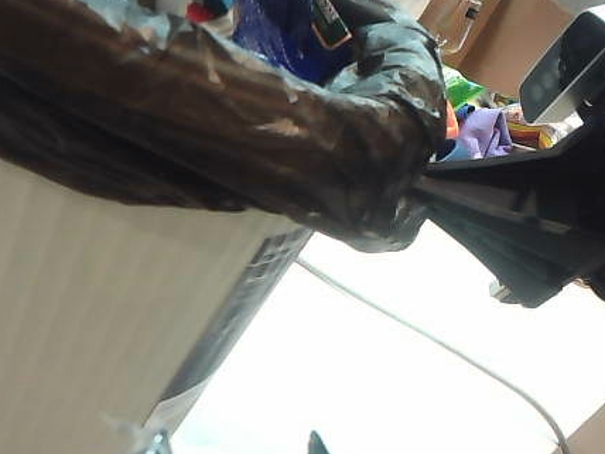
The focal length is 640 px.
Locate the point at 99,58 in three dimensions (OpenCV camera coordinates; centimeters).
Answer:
(-4.7, -3.9, 14.6)

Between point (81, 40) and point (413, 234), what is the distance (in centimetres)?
11.6

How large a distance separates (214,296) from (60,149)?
0.258 ft

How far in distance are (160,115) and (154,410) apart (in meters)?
0.16

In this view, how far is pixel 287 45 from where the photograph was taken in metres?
0.25

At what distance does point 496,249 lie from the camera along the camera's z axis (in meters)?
0.27

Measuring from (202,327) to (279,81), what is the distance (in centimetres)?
10.7

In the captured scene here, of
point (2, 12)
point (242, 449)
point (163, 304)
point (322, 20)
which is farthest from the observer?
point (242, 449)

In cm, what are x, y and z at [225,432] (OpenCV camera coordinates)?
(-4.9, 13.0, 41.5)

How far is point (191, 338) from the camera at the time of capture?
23.6cm

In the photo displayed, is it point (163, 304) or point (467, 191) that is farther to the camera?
point (467, 191)

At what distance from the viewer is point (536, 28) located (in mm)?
1381

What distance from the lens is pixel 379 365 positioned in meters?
0.54

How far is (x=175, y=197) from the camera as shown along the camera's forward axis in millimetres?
174

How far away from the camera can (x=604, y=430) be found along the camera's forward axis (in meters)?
2.12

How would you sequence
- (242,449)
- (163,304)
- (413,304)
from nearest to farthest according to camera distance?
1. (163,304)
2. (242,449)
3. (413,304)

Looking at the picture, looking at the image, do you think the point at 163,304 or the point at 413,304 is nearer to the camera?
the point at 163,304

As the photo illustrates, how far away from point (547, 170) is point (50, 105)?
19.3cm

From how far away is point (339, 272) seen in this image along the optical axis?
0.63 metres

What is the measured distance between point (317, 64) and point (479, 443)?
1.235ft

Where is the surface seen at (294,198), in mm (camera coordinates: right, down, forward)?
(-2, -8, 172)

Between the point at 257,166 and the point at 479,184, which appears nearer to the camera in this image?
the point at 257,166

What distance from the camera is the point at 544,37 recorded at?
1.40 metres
